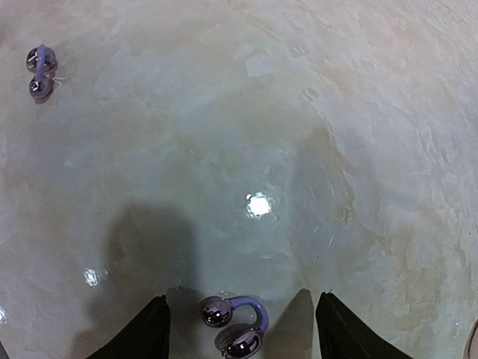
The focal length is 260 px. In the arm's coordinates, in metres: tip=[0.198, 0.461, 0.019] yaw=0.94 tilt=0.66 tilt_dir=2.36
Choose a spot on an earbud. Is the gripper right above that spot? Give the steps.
Earbud: pixel (237, 342)
Going straight down, the gripper lands at: (241, 305)
Error right in the picture ≈ -0.002 m
Error up in the picture ≈ -0.013 m
Picture right, in the arm's axes = (cos(yaw), sin(yaw)) = (cos(0.94), sin(0.94)) = (0.590, 0.808)
Picture up, in the arm's axes = (-sin(yaw), cos(yaw)) = (-0.808, 0.590)
Move = error right × picture right + error up × picture up = -0.002 × (0.590, 0.808) + (-0.013) × (-0.808, 0.590) = (0.009, -0.009) m
New position = tip + move = (0.198, 0.461) + (0.009, -0.009) = (0.207, 0.452) m
Distance to move = √(0.009² + (-0.009)²) = 0.013 m
Lined up (within 0.02 m)? 0.013 < 0.02, so yes
